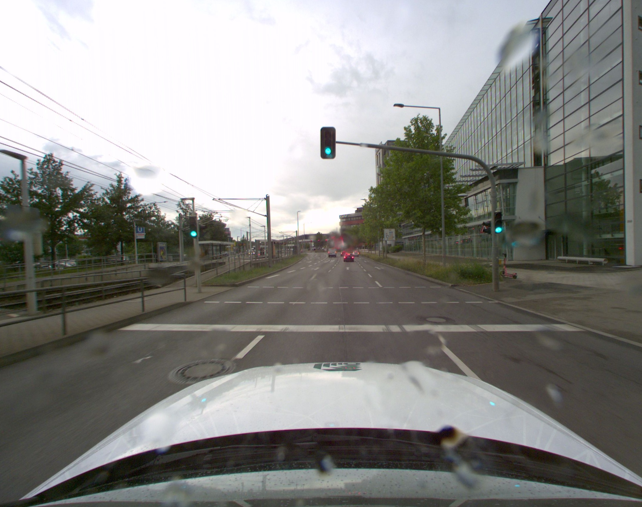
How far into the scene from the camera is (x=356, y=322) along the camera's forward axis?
6406 millimetres

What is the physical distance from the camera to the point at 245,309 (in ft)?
26.6

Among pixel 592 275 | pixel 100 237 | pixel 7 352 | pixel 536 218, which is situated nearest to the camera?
pixel 7 352

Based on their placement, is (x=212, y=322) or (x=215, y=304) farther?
(x=215, y=304)

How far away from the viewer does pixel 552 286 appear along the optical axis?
34.5 ft

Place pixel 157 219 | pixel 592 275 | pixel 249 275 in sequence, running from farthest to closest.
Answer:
1. pixel 157 219
2. pixel 249 275
3. pixel 592 275

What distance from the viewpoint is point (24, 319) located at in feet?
15.4

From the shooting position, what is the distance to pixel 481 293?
406 inches

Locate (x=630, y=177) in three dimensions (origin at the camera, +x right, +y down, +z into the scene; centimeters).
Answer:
(1977, -475, 1744)

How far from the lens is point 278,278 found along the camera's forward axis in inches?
728

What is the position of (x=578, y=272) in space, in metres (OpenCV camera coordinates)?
(13.88, 1.00, 14.85)

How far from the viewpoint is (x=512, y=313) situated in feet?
23.2

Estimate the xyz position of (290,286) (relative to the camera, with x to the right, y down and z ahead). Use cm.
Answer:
(-147, 157, 1399)

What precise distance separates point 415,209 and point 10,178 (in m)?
38.6

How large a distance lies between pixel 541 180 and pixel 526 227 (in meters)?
4.59

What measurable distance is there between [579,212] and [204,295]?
3268cm

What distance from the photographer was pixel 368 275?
19920 millimetres

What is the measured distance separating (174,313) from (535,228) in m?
28.4

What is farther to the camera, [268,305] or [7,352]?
[268,305]

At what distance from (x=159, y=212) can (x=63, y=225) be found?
23407mm

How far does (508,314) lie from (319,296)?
234 inches

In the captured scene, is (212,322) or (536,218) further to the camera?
(536,218)

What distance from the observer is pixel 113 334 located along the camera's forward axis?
5.81 metres
